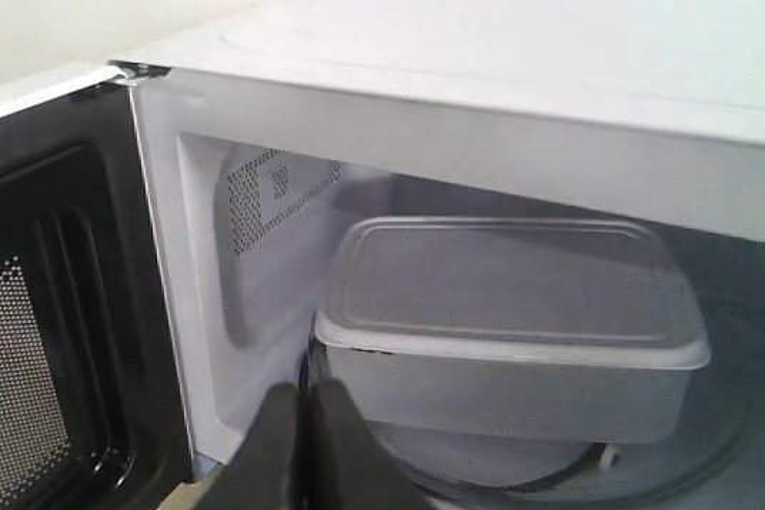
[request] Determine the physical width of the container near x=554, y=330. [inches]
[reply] 7.3 in
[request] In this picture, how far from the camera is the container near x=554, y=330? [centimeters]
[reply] 34.5 cm
